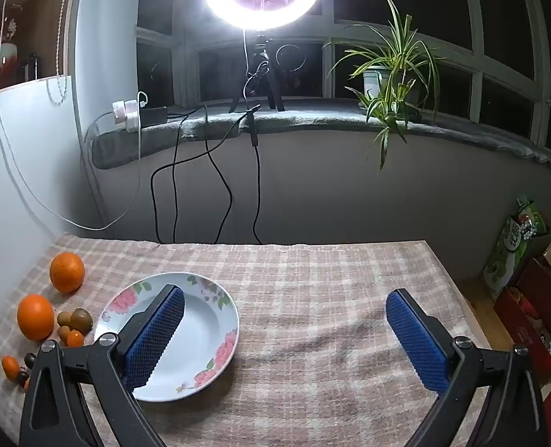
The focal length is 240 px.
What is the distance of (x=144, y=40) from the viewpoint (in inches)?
25.70

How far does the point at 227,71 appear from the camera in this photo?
1047 mm

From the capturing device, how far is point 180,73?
994mm

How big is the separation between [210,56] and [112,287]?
1.187 meters

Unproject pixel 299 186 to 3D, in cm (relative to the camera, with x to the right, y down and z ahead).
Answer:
(4.9, -7.5, 48.9)

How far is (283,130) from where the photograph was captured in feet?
1.416

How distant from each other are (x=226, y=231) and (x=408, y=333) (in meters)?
0.503

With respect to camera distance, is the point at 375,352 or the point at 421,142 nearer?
the point at 375,352

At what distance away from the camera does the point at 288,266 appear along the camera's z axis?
1.180 feet

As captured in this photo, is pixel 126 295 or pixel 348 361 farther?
pixel 126 295

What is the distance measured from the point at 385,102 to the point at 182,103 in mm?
1086

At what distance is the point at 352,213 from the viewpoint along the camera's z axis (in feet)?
1.662

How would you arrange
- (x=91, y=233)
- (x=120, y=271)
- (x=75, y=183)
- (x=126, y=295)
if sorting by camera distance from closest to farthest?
1. (x=126, y=295)
2. (x=120, y=271)
3. (x=75, y=183)
4. (x=91, y=233)

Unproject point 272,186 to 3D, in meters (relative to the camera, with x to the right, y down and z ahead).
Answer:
(-0.006, -0.075, 0.495)

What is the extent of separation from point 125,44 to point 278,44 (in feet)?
2.340

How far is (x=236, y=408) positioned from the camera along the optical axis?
17.7 cm

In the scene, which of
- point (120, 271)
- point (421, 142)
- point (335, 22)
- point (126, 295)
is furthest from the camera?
point (335, 22)

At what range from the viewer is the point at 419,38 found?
0.798 meters

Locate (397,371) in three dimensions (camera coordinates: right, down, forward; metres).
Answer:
(0.125, 0.155, 0.197)

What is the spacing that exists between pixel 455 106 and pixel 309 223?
3.941 feet

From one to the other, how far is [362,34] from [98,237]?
1.350m

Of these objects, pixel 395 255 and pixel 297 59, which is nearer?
pixel 395 255

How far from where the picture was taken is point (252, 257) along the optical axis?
382mm
